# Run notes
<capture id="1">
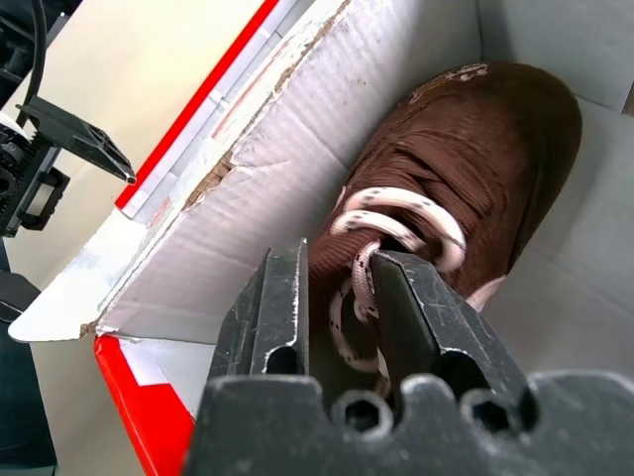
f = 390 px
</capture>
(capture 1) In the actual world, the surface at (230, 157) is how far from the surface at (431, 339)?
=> Approx. 12 centimetres
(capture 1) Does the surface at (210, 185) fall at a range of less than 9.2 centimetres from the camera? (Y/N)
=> N
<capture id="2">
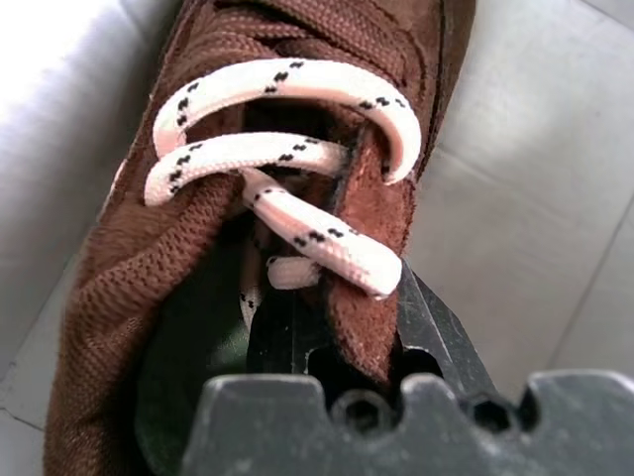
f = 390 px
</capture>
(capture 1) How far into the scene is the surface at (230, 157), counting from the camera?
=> Approx. 16 centimetres
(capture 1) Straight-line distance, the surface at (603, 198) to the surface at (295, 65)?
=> Approx. 14 centimetres
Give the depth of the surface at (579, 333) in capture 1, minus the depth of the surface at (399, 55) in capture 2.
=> 9 centimetres
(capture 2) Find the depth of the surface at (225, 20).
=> Approx. 6 centimetres
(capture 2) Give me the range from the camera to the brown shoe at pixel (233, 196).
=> Approx. 6 centimetres
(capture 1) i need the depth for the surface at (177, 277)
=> Approx. 18 centimetres
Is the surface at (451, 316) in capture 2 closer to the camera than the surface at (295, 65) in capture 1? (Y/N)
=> Y
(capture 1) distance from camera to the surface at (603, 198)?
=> Approx. 17 centimetres
